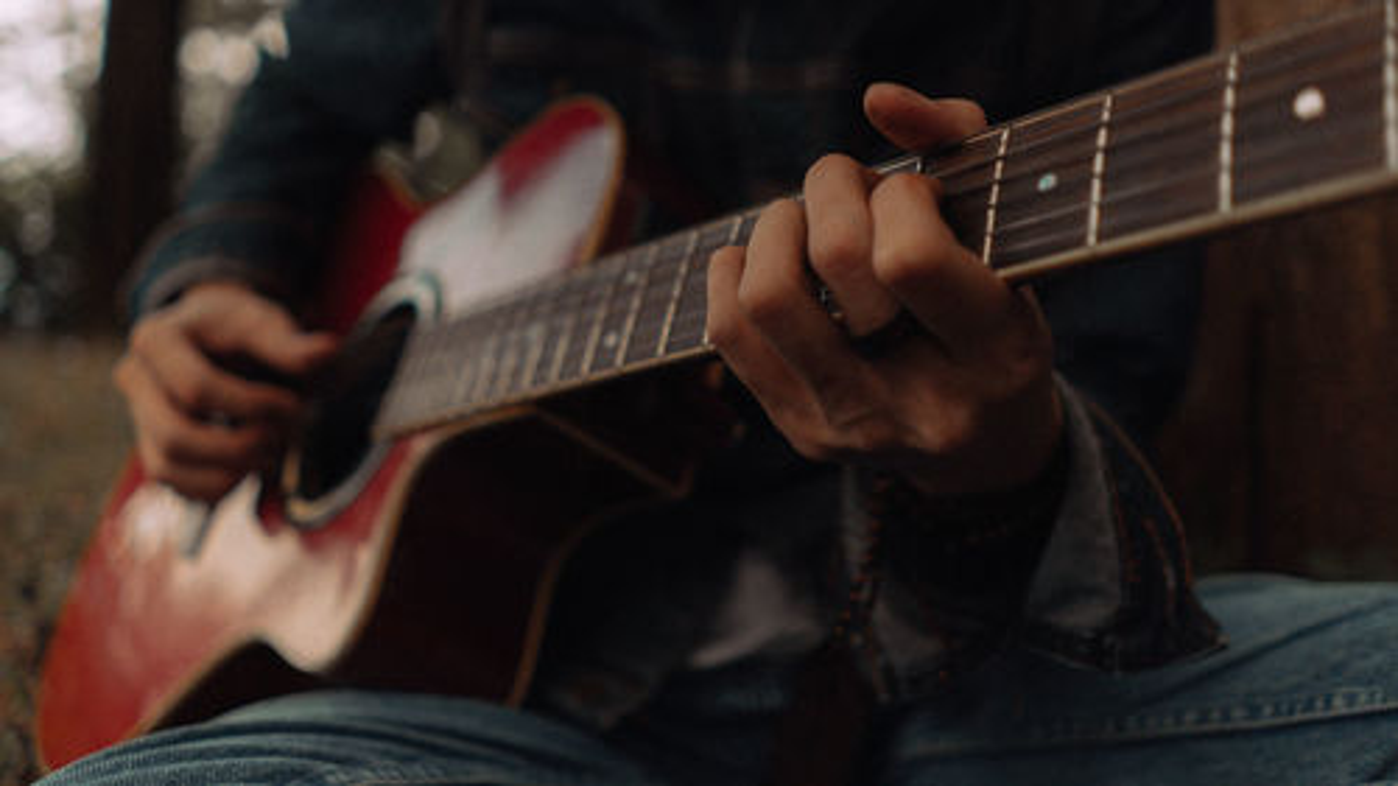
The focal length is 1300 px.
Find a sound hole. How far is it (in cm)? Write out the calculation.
Position in the image: (345, 420)
Opposite edges: (300, 524), (398, 306)
Apparent span = sqrt((398 - 300)**2 + (524 - 306)**2) = 239 px
True span ~ 10.5 cm
Depth = focal length * true span / apparent span = 1300 * 10.5 / 239 = 57.1 cm
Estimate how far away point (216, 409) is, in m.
0.570
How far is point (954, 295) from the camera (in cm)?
31.7
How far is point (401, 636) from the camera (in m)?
0.506
